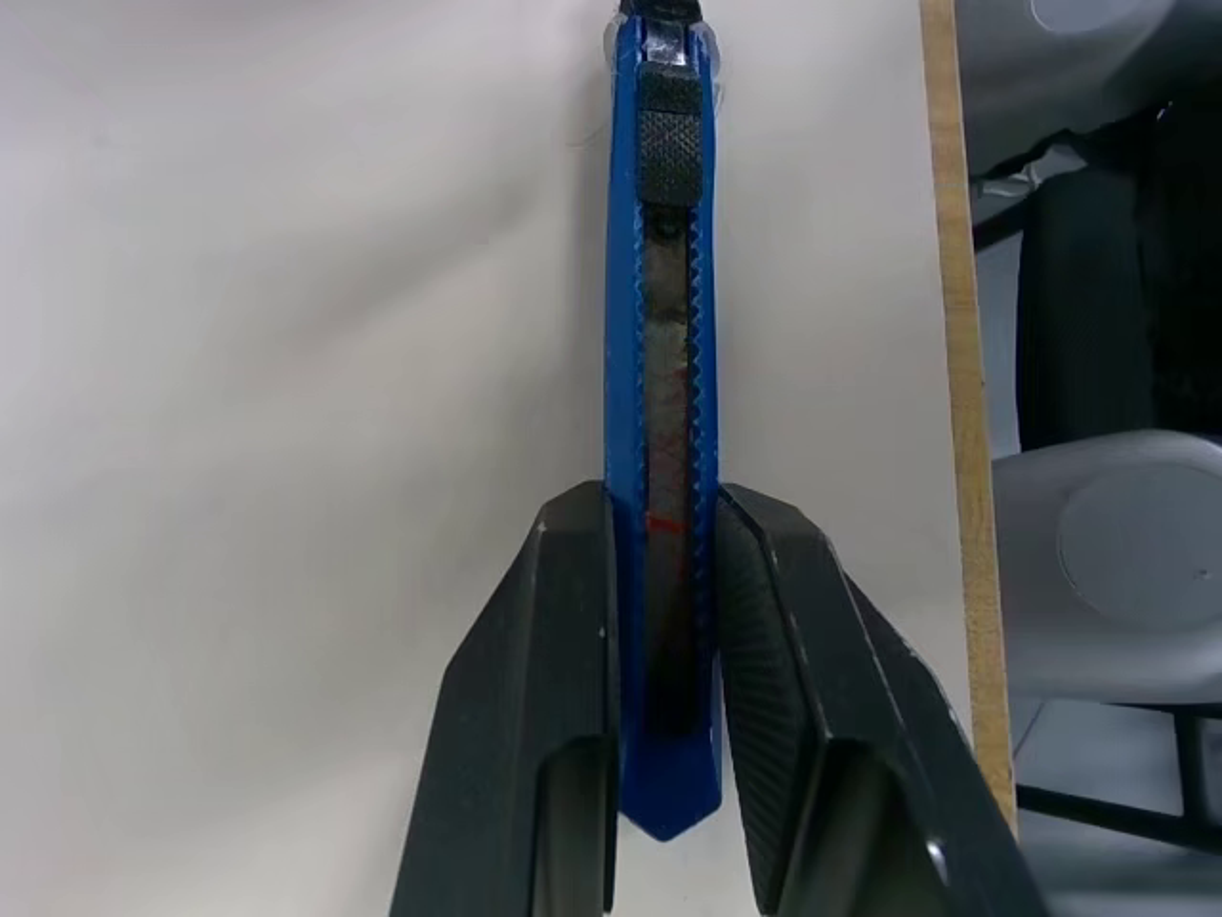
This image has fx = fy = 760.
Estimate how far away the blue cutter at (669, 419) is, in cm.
10.1
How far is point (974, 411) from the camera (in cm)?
12.0
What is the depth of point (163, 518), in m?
0.11
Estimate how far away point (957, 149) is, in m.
0.13
